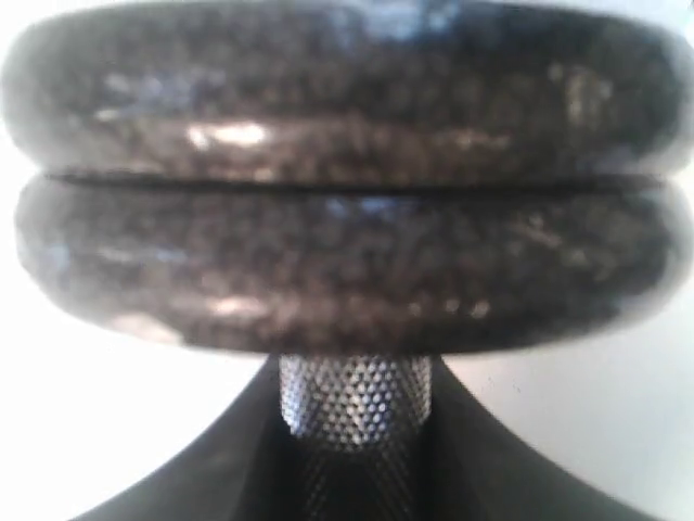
Looking at this photo, is the spot at pixel 227,422 farther from the camera than the spot at pixel 85,331? Answer yes or no.

No.

Which of the spot at pixel 607,389 and the spot at pixel 162,482 is at the greater distance from the camera?

The spot at pixel 607,389.

The spot at pixel 631,337 is how far from the camera, in centimetres?

About 18.2 cm.

what is distance of the spot at pixel 459,391 to the camera
Report lengths in centimetres.

About 9.3 cm.

The spot at pixel 146,457 is how far from the camera, in centimetres?

About 16.1 cm.

